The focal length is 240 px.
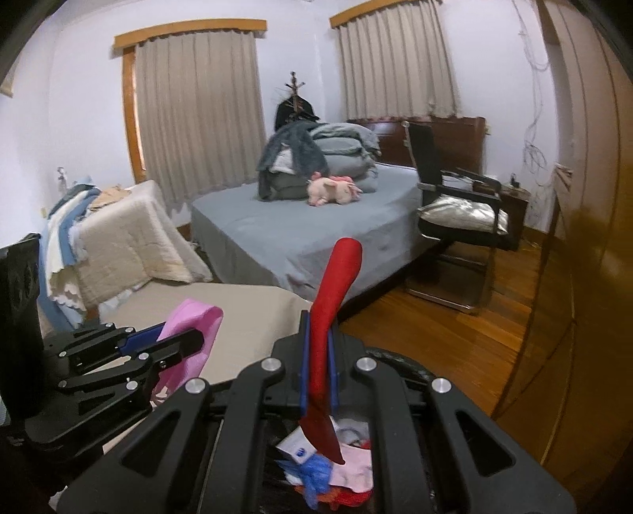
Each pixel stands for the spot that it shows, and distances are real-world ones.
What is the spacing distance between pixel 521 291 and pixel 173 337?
5.597 ft

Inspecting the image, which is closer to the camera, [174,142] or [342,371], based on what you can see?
[342,371]

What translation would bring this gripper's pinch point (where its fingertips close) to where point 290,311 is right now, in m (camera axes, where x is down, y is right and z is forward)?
(0.085, -0.065, 0.429)

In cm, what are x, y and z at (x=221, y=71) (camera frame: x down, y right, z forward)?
(-212.3, -108.9, 195.9)

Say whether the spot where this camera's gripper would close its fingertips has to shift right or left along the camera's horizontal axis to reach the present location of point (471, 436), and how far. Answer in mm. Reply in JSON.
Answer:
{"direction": "right", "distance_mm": 48}

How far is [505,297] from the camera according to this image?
3.657ft

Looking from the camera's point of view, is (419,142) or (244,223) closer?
(419,142)

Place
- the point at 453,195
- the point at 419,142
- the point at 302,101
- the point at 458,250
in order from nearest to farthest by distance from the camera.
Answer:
the point at 453,195 → the point at 419,142 → the point at 458,250 → the point at 302,101

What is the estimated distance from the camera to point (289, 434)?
351mm

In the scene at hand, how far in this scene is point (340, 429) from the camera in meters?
0.34

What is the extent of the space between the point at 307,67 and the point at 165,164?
2273mm

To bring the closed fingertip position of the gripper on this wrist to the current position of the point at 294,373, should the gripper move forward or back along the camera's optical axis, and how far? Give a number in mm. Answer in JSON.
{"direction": "back", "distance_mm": 49}

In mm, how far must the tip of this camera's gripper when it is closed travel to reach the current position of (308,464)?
338

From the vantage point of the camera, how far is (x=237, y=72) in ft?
6.82

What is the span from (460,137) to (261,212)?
1.88 metres

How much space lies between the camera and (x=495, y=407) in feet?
1.98

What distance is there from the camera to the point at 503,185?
1.56 meters

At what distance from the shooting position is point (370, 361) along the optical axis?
0.270 feet

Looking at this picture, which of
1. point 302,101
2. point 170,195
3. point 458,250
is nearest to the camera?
point 458,250

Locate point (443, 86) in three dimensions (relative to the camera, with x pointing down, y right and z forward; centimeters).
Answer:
(-162.9, 118.3, 161.6)

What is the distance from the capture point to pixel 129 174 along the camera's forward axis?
185.3cm

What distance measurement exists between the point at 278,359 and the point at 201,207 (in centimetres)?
196.3

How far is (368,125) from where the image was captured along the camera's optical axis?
2.51m

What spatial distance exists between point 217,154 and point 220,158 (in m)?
0.06

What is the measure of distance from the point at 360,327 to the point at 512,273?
1190 millimetres

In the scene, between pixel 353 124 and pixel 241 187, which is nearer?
pixel 353 124

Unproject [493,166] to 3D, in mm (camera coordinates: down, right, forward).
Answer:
(-844, 1593, 1661)
